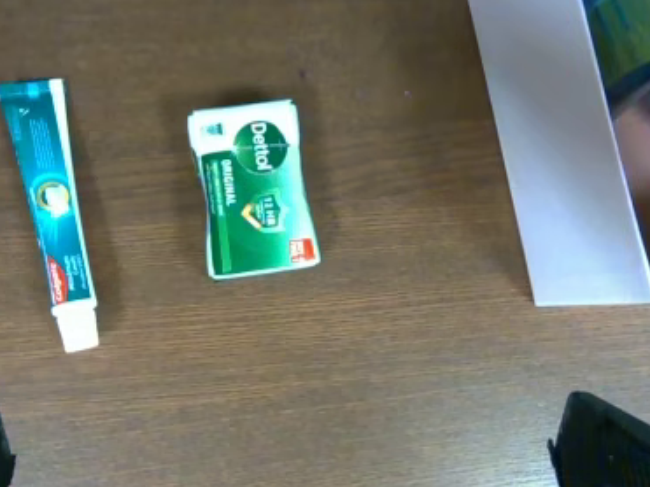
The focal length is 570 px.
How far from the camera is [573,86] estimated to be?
0.256 meters

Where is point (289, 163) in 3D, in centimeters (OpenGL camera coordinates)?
(-1.8, 4.0, -28.5)

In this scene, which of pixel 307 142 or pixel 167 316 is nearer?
pixel 167 316

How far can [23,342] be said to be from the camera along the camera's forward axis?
28.1 centimetres

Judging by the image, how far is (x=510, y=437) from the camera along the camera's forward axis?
12.38 inches

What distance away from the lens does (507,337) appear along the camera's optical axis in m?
0.321

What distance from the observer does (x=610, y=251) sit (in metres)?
0.245

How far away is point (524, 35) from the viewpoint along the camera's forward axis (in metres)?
0.293

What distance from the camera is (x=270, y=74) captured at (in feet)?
1.051

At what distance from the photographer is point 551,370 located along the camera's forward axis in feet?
1.060

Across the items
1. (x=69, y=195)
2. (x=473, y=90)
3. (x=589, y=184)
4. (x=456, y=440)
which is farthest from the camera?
(x=473, y=90)

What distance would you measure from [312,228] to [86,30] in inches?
6.73

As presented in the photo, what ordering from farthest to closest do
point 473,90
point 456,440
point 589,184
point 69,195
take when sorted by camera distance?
point 473,90, point 456,440, point 69,195, point 589,184

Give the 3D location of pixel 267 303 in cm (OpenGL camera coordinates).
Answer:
(-3.1, -3.2, -30.3)

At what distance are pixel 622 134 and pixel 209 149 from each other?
247 millimetres

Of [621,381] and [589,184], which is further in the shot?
[621,381]

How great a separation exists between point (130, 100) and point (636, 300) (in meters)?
0.264

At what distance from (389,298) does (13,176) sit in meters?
0.212

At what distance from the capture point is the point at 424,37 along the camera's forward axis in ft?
1.111

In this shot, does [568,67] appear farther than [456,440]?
No

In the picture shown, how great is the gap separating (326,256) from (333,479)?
115 millimetres

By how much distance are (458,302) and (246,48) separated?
0.186 metres

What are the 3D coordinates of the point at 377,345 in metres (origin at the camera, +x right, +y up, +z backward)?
(0.027, -0.055, -0.309)
